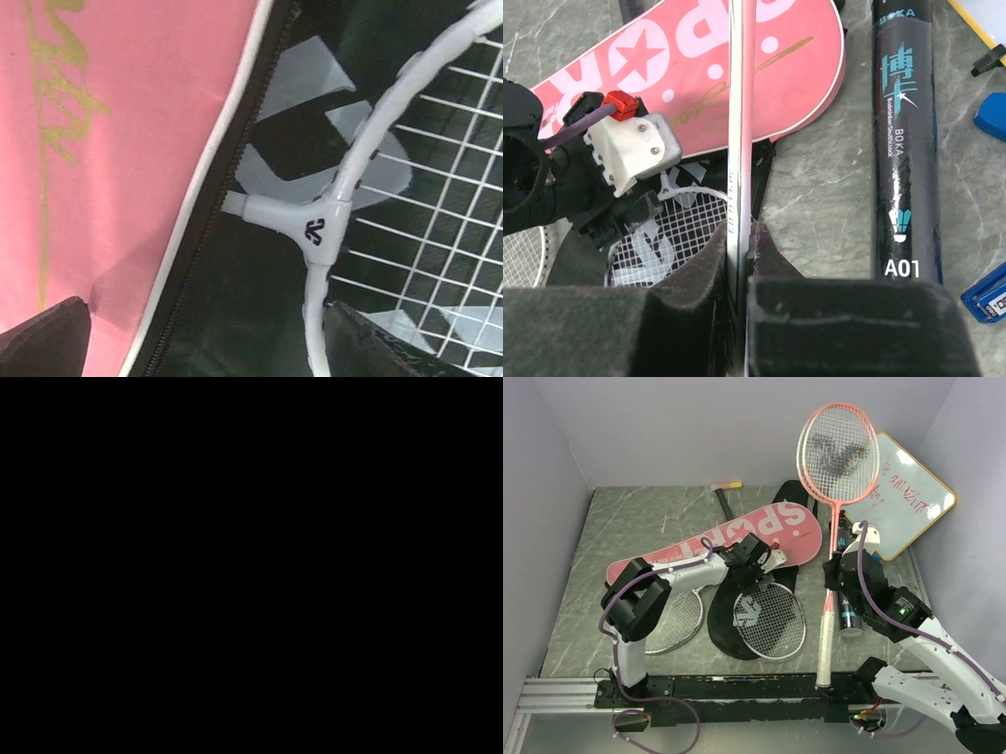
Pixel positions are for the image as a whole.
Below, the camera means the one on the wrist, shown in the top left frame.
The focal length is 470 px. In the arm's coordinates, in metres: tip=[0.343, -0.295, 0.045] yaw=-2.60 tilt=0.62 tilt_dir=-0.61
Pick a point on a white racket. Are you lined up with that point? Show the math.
White racket: at (314, 231)
Spot straight below the gripper: (228, 276)
Gap right in the picture ≈ 0.031 m
Gap up in the picture ≈ 0.024 m
Picture right, in the arm's axes = (cos(yaw), sin(yaw)) = (cos(-2.60), sin(-2.60)) = (-0.857, -0.516)
Picture up, in the arm's axes = (-sin(yaw), cos(yaw)) = (0.516, -0.857)
Move = gap right · picture right + gap up · picture up = 0.031 · (-0.857, -0.516) + 0.024 · (0.516, -0.857) = (-0.014, -0.037) m
Goal = tip + move = (0.343, -0.295) + (-0.014, -0.037) = (0.329, -0.332) m
Length of the move = √((-0.014)² + (-0.037)²) = 0.040 m
Lined up (within 0.02 m)? 0.040 ≥ 0.02, so no
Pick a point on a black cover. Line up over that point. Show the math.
Black cover: at (243, 313)
Spot straight below the gripper: (228, 276)
Gap right in the picture ≈ 0.006 m
Gap up in the picture ≈ -0.014 m
Picture right, in the arm's axes = (cos(yaw), sin(yaw)) = (cos(-2.60), sin(-2.60)) = (-0.857, -0.516)
Picture up, in the arm's axes = (-sin(yaw), cos(yaw)) = (0.516, -0.857)
Move = gap right · picture right + gap up · picture up = 0.006 · (-0.857, -0.516) + (-0.014) · (0.516, -0.857) = (-0.012, 0.009) m
Goal = tip + move = (0.343, -0.295) + (-0.012, 0.009) = (0.331, -0.286) m
Length of the move = √((-0.012)² + 0.009²) = 0.015 m
Lined up already (within 0.02 m)? 0.015 < 0.02, so yes
